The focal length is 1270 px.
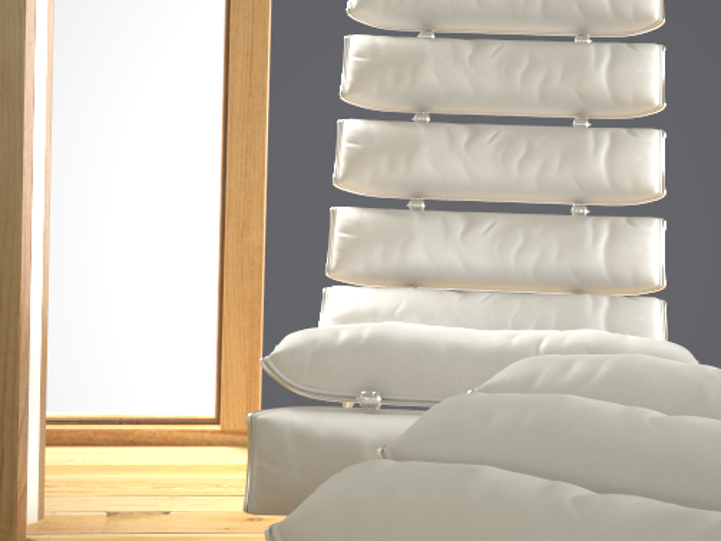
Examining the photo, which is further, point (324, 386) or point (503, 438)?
point (324, 386)

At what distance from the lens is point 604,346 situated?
1586 mm

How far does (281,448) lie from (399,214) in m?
0.69

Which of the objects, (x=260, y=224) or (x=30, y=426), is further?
(x=260, y=224)

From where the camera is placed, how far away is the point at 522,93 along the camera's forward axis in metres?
2.17

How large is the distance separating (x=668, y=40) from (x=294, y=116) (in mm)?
808

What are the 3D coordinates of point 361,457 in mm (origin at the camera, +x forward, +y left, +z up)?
(1509, -3, -218)

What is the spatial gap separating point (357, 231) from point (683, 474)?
121 centimetres

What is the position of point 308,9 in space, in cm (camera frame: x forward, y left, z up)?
(260, 11, 53)

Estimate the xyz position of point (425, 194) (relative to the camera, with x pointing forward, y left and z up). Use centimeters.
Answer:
(219, -11, 13)

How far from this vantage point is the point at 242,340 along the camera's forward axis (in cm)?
264

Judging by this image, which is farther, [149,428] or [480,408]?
[149,428]

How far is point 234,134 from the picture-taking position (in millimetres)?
2594

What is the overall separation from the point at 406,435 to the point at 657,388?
24 cm

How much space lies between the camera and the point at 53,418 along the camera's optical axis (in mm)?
2684

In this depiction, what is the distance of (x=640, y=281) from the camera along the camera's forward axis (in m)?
2.07

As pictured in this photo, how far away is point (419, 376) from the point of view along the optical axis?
5.24 feet

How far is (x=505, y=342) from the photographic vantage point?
161 centimetres

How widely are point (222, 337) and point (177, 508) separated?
0.50m

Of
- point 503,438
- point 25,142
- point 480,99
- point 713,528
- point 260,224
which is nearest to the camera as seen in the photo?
point 713,528

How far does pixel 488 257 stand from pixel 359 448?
0.66 m

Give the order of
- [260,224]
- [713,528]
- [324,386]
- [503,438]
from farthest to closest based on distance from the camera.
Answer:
[260,224] > [324,386] > [503,438] > [713,528]

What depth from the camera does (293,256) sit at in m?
2.65
